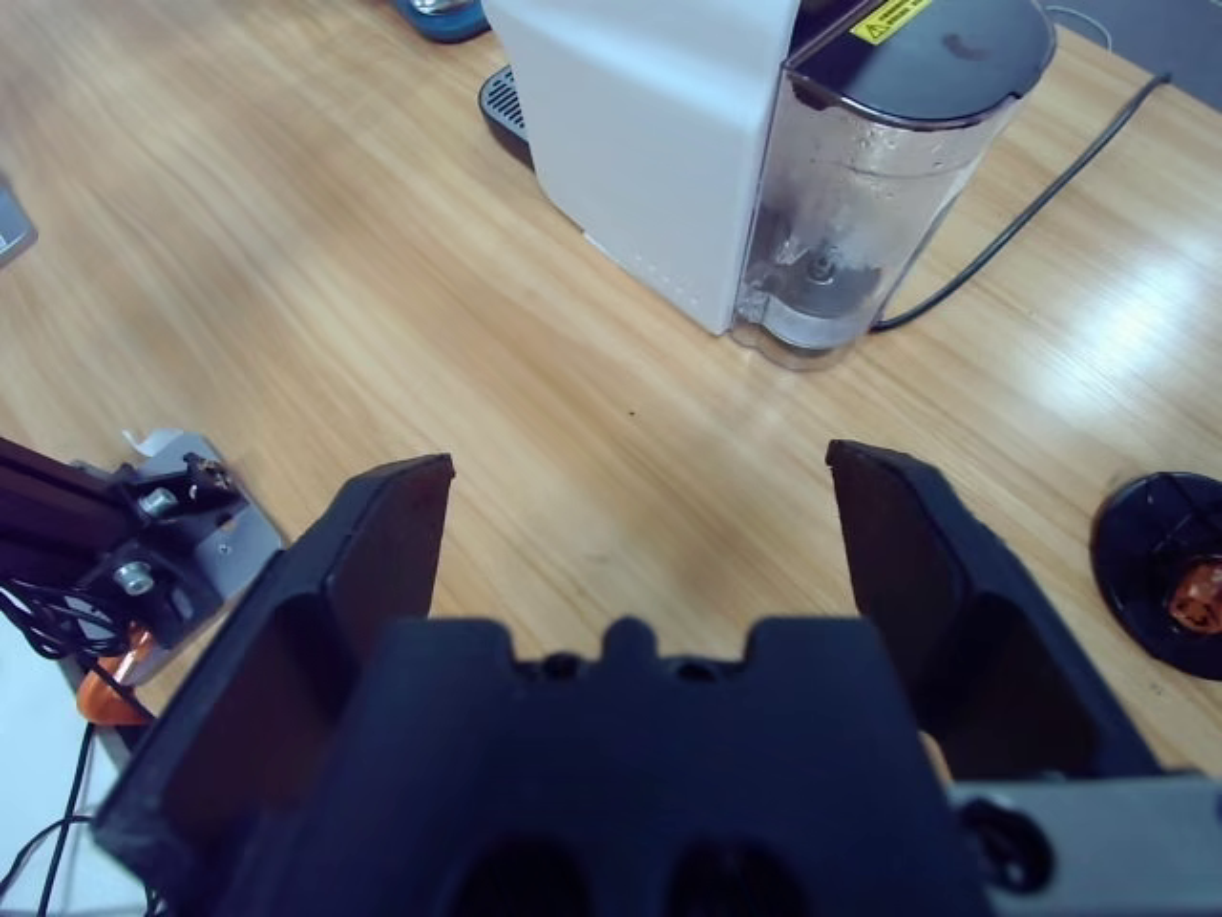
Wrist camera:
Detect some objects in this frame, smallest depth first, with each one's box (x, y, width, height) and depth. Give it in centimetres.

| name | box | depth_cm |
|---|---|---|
| white coffee machine | [481, 0, 573, 365] | 24.0 |
| blue round object | [1090, 472, 132, 208] | 29.3 |

